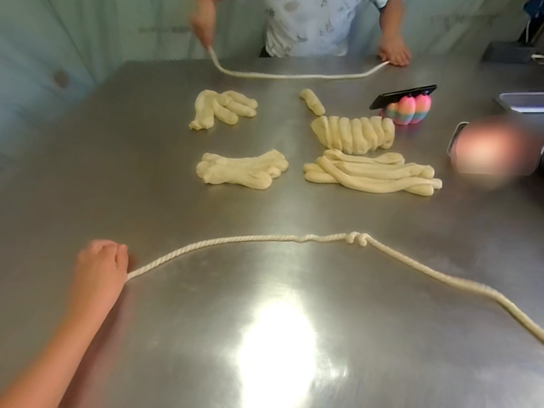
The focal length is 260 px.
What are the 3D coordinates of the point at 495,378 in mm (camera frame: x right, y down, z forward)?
(284, 222, 326)

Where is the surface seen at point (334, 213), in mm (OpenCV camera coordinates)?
(127, 18, 522)

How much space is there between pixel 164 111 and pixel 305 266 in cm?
93.7

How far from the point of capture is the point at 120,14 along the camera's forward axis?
1338mm

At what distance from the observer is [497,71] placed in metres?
1.00

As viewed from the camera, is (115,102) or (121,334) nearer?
(121,334)

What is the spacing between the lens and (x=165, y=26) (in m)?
1.39

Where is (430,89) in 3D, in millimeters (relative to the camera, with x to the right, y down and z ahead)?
(418, -303, 676)

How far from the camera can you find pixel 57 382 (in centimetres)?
31.7

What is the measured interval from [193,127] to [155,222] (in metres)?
0.52

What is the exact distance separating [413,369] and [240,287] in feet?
0.88

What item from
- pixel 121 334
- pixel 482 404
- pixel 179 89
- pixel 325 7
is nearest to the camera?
pixel 482 404

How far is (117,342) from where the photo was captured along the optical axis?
37.6 centimetres

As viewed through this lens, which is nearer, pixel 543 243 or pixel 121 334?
pixel 121 334

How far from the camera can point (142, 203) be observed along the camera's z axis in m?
1.01

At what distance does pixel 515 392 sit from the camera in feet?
1.04

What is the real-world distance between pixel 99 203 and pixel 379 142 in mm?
917

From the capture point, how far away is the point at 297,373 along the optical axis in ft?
1.14

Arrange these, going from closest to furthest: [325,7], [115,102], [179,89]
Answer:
[115,102] → [325,7] → [179,89]

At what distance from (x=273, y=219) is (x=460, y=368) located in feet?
1.17

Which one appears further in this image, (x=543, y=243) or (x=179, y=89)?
(x=179, y=89)

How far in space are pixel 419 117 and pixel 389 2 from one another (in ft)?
2.34

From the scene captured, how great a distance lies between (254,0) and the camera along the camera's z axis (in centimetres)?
130.8
